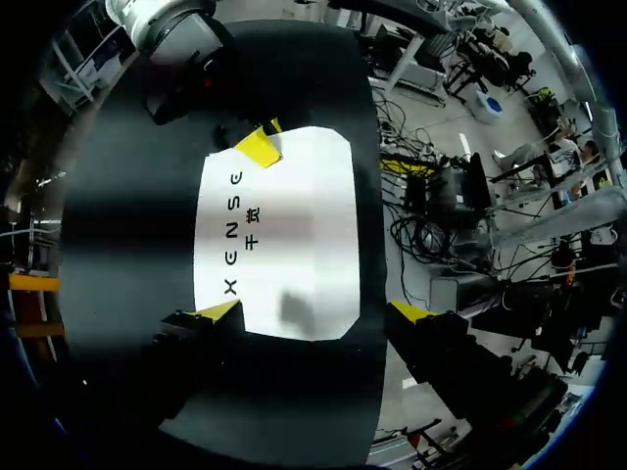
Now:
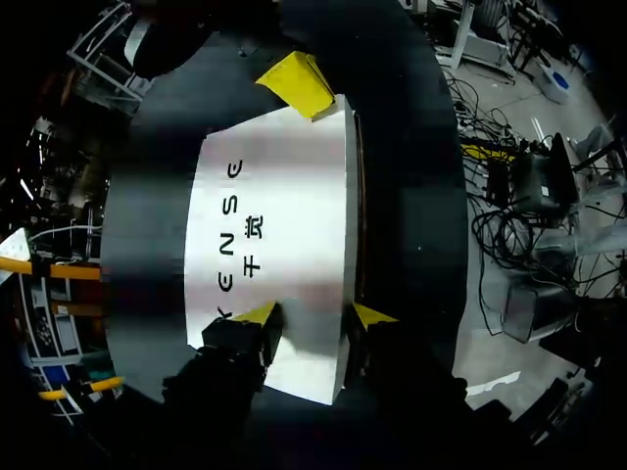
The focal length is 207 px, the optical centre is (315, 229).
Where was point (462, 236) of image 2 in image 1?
[380, 229]
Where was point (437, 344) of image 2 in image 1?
[372, 296]
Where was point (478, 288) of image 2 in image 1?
[400, 281]
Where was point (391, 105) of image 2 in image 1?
hidden
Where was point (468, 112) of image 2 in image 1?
[393, 131]
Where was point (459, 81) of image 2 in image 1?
[390, 103]
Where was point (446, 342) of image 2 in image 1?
[378, 295]
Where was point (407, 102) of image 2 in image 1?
hidden
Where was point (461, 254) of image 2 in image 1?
[380, 240]
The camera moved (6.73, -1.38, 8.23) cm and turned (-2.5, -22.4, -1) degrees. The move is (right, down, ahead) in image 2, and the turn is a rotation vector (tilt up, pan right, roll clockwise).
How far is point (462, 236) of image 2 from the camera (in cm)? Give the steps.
Same point in image 1: (380, 229)
Lens distortion: too large to triangulate
Depth: about 13.7 cm
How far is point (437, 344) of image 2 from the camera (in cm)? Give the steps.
Same point in image 1: (372, 296)
Lens distortion: too large to triangulate
Depth: about 13.0 cm
